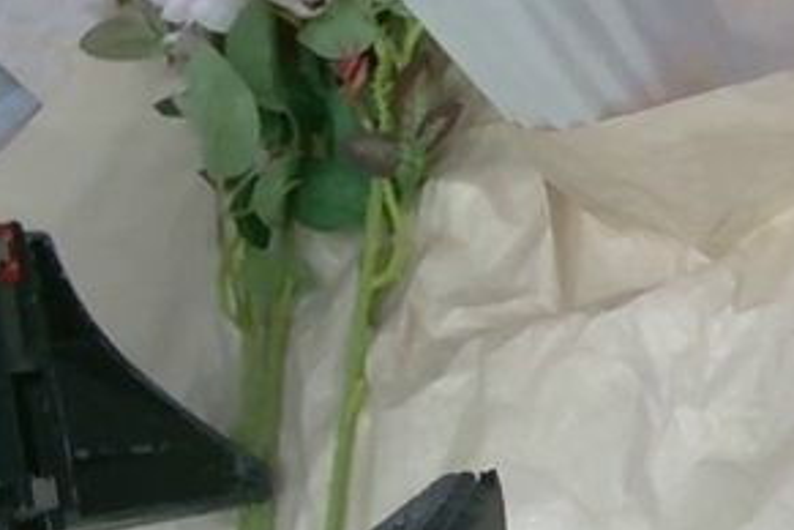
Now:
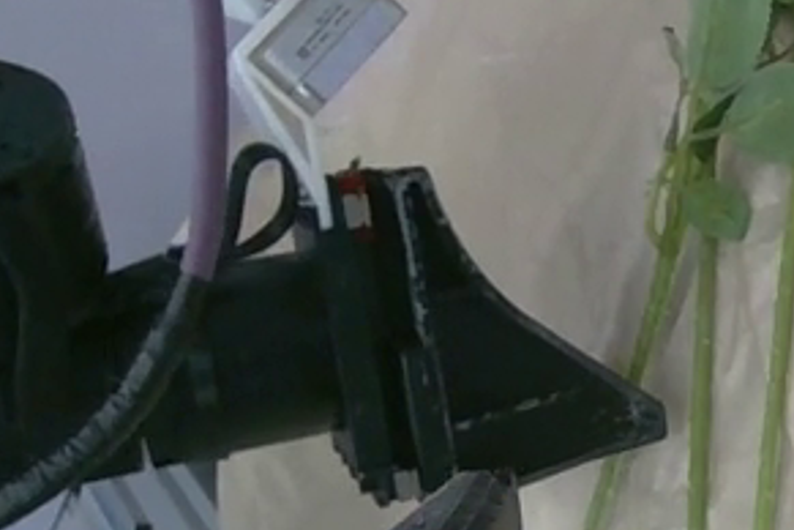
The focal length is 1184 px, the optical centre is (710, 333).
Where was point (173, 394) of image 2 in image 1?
moved
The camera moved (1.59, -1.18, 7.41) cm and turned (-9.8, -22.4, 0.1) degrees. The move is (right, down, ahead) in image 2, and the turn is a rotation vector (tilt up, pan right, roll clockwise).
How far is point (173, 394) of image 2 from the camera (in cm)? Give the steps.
Same point in image 1: it moved, so can't triangulate
Depth ≈ 31.4 cm
